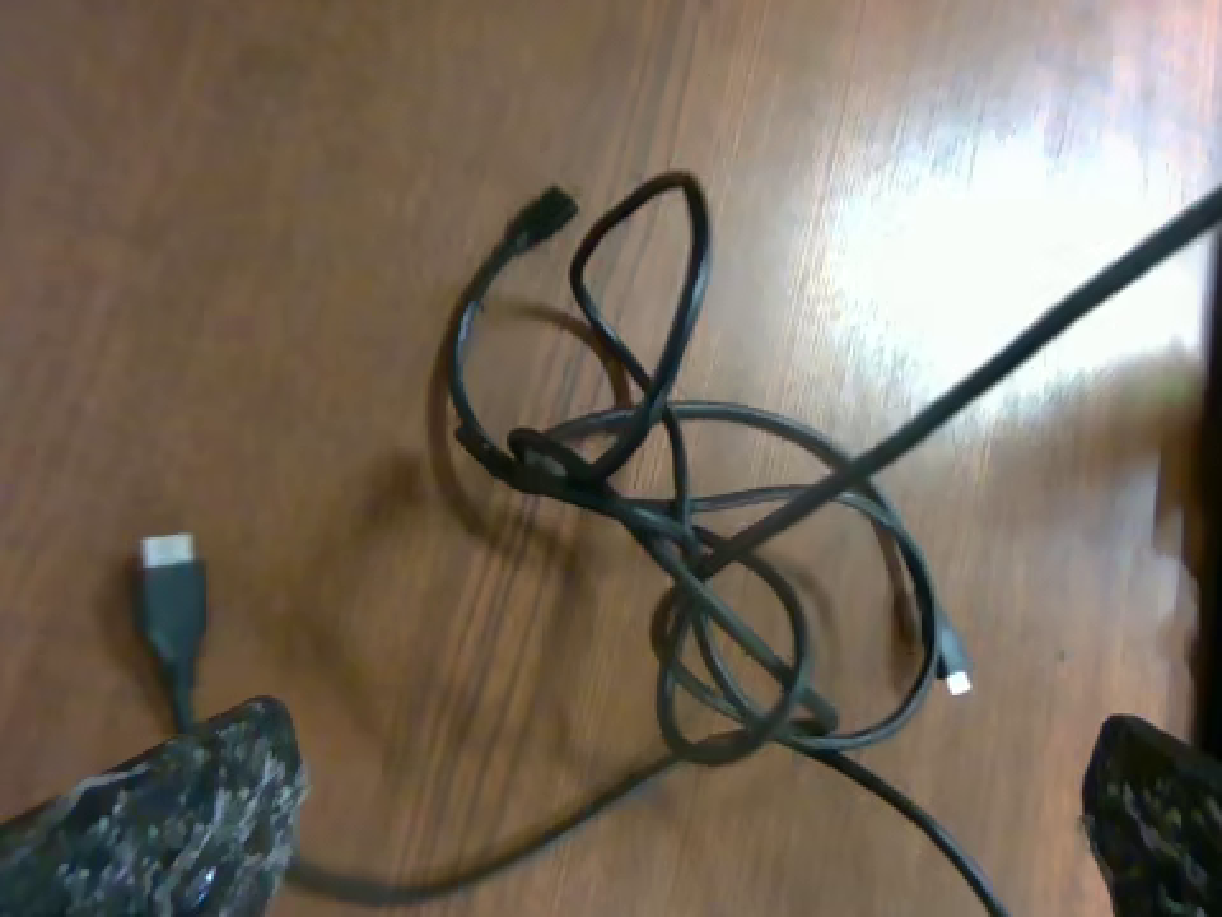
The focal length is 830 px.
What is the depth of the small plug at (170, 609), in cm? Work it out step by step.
True span ~ 5.4 cm
Edge pixels: (170, 536), (170, 696)
Span in pixels = 696 - 536 = 160 px
Distance from the camera = focal length * true span / span in pixels = 830 * 5.4 / 160 = 28.0 cm
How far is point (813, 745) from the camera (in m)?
0.34
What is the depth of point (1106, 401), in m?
0.41
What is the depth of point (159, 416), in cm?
28.4
